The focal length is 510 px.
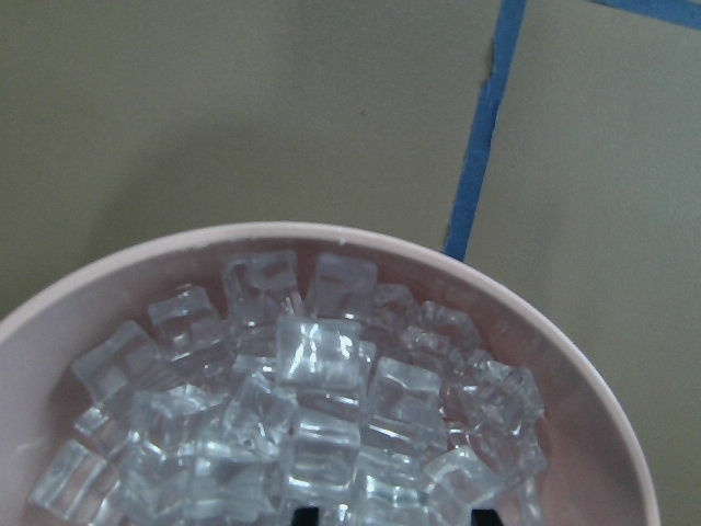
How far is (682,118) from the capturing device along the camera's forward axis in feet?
0.716

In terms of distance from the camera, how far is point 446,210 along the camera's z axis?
21.8cm

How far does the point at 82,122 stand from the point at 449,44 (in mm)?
152

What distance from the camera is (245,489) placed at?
0.163 meters

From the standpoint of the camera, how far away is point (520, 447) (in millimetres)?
174

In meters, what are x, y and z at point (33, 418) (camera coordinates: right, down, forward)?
(-0.101, 0.049, 0.159)

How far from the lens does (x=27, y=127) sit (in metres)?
0.203

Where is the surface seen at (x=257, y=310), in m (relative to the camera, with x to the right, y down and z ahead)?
(-0.031, 0.016, 0.165)

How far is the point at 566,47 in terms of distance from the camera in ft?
0.692

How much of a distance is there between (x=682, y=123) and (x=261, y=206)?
0.608 ft

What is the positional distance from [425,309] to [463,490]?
6.2cm

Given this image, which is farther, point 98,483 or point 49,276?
point 49,276

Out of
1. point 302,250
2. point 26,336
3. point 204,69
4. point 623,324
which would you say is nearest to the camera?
point 26,336

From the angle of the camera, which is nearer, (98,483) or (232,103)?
(98,483)

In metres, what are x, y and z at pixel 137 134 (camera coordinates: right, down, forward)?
(-0.087, -0.052, 0.206)

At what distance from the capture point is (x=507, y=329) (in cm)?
14.5

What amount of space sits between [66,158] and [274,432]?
0.140m

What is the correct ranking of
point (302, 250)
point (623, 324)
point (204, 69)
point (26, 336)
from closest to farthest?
point (26, 336), point (302, 250), point (204, 69), point (623, 324)

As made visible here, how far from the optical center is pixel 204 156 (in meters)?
0.208

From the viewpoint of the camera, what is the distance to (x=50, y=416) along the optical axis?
167mm

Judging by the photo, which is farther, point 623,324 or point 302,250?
point 623,324

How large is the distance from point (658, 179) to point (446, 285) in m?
0.143

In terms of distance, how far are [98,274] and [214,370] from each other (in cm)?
6.9
